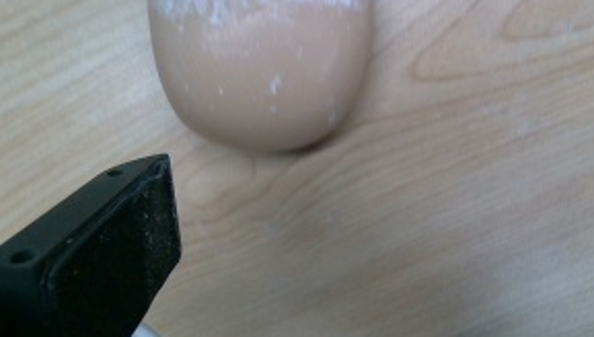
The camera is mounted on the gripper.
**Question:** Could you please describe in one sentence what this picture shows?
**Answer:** A smooth, rounded beige object with whitish marks lies on a light wood-grain surface, with a black gripper finger reaching in at the lower left.

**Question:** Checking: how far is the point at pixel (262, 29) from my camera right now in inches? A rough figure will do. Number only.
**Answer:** 4

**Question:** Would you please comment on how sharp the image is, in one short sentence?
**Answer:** The image is somewhat soft and grainy, with little fine detail.

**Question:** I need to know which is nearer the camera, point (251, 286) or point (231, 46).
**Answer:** point (231, 46)

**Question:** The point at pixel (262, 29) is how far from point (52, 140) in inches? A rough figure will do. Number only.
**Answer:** 3

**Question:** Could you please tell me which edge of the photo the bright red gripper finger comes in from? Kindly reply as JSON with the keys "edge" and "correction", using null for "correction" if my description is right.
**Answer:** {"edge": "left", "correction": "The gripper finger is black, not bright red."}

